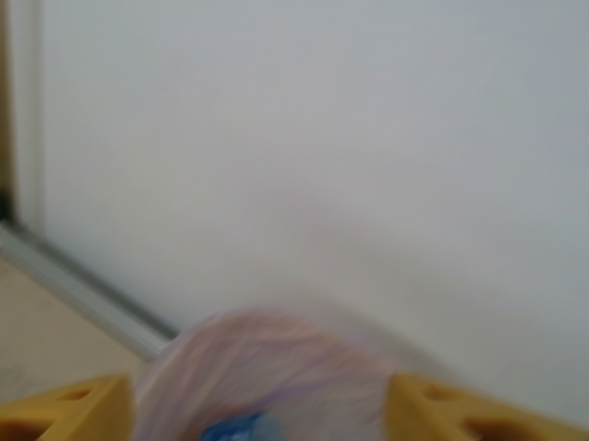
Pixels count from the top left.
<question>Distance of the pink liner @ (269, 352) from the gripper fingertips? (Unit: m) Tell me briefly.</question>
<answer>0.21m from the fingertips.</answer>
